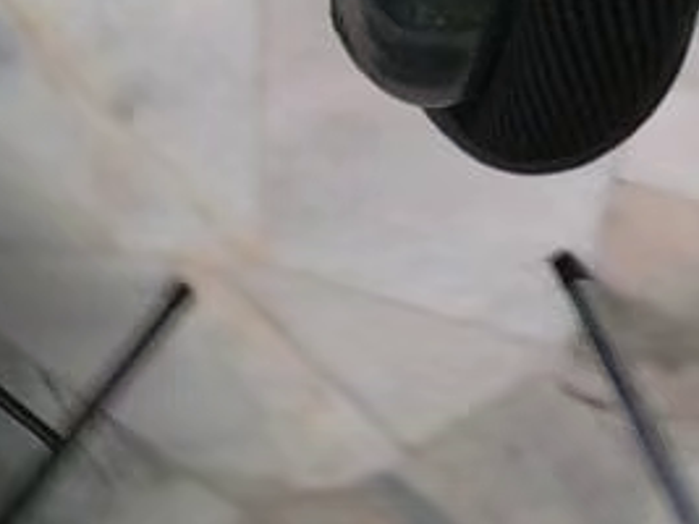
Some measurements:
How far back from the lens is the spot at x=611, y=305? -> Approximately 1006 mm.
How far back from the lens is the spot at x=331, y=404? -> Approximately 1153 mm.
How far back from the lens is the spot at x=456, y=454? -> Approximately 1191 mm.
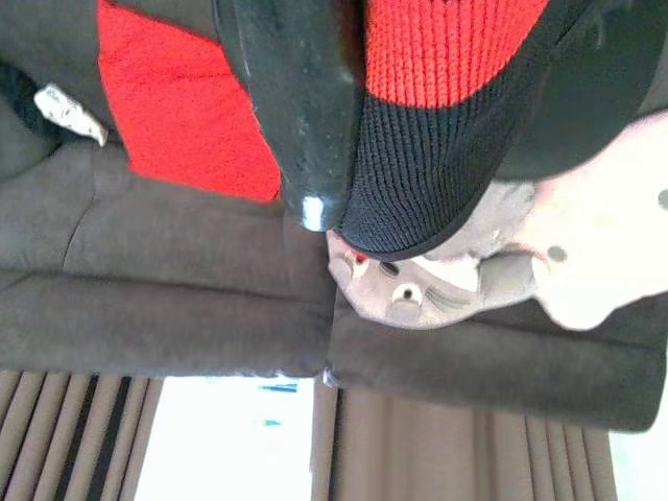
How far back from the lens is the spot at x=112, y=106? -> Approximately 705 mm.
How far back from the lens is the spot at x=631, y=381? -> Approximately 998 mm.
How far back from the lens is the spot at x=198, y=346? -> Approximately 937 mm.
